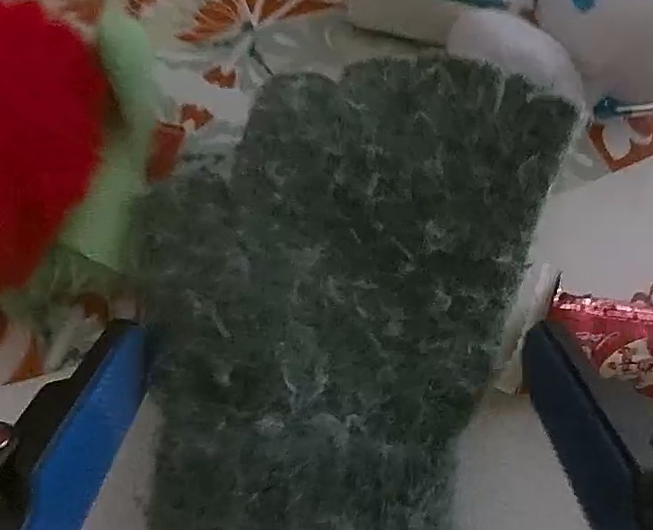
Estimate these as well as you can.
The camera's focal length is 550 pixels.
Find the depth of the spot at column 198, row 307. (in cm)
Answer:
~11.6 cm
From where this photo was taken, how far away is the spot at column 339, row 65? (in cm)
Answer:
~18.2 cm
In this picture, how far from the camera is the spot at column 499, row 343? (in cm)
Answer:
~12.3 cm
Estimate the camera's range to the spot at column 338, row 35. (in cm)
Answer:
~18.7 cm
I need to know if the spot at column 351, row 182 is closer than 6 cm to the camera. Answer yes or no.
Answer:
No
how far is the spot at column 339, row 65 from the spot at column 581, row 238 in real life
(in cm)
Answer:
~10.0 cm
